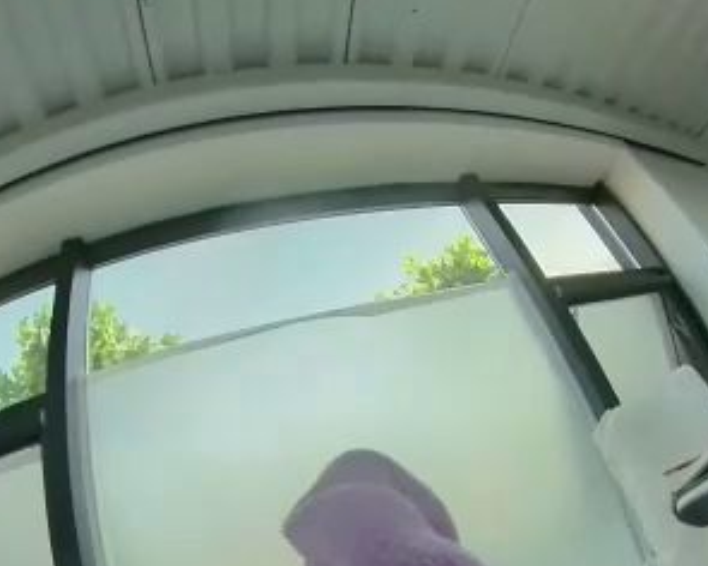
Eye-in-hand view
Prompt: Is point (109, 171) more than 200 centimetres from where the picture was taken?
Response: no

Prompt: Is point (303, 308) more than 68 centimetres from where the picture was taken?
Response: yes

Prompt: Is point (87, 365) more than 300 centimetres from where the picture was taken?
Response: no

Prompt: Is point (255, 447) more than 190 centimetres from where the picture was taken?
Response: no

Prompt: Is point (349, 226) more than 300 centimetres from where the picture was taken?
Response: no

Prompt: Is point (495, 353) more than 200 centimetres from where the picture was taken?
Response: no

